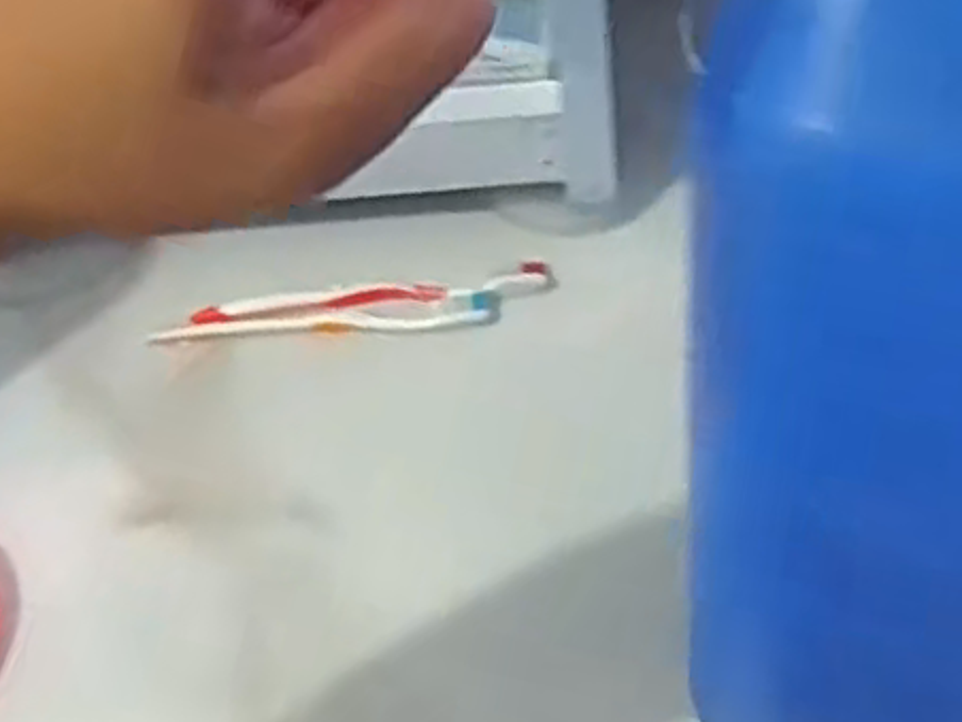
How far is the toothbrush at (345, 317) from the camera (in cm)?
69.0
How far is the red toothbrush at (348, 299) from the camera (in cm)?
70.3
